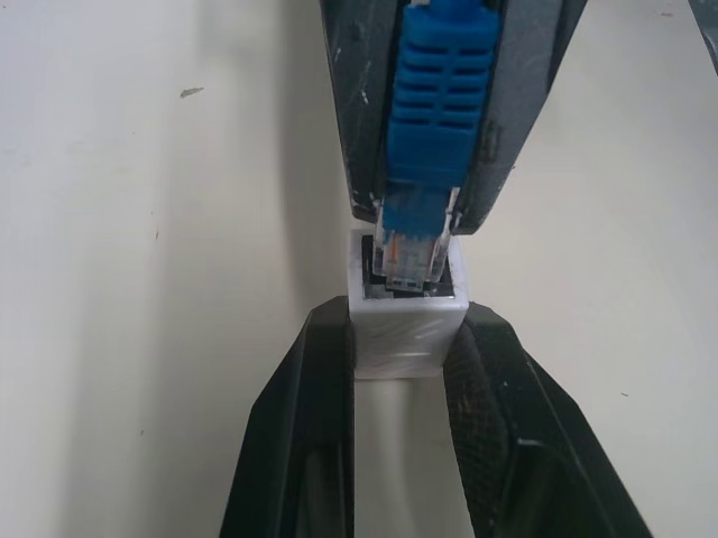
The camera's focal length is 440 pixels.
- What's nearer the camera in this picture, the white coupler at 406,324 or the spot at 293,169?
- The white coupler at 406,324 is in front.
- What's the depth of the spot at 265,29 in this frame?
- That's 14.4cm.
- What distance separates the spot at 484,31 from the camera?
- Its depth is about 5.2cm.
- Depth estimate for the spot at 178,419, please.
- The spot at 178,419 sits about 9.5cm away.
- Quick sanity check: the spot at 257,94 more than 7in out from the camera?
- no
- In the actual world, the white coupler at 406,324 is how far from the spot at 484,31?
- Best guess: 4.8cm.
